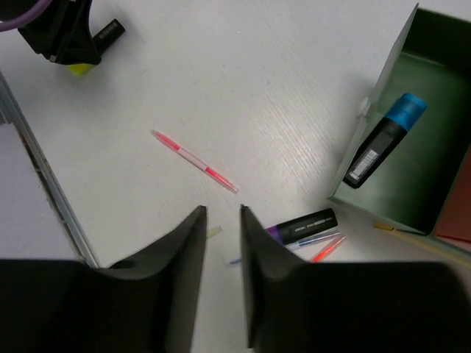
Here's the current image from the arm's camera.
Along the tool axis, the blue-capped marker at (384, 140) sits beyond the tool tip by 12.9 cm.
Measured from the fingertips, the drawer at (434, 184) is 24.1 cm away.
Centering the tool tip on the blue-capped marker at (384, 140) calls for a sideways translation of 15.2 cm right.
